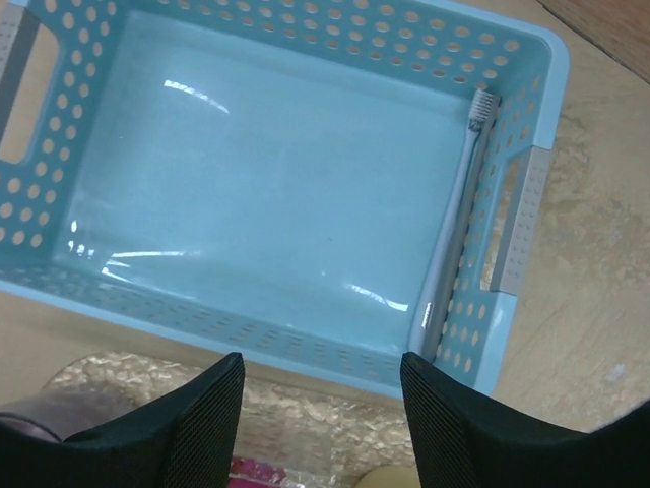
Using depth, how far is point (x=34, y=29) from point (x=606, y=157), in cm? 37.4cm or so.
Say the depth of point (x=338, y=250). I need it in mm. 305mm, roughly.
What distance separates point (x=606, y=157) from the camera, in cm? Roughly 31.5cm from the viewpoint.
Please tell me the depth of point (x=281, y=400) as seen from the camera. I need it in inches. Roughly 11.7in from the viewpoint.
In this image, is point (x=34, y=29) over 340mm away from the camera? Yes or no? No
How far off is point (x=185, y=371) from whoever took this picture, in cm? Close to 29.9cm.
